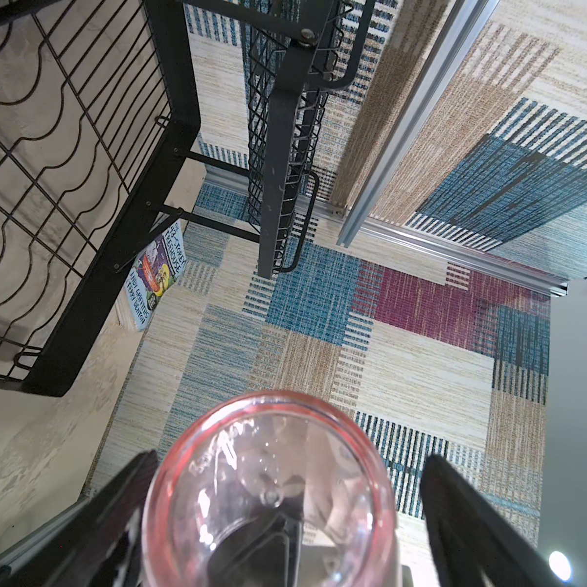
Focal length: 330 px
what's the forward distance to the black dish rack at <26, 180> from the fingertips along the gripper's axis
Use cm. Round it. Just the number. -> 26
Right or left: which way to slide the gripper toward the black dish rack at <26, 180>? -> left
Say whether I should move up or down, in my camera's view, to point at the black dish rack at <26, 180>. -> up
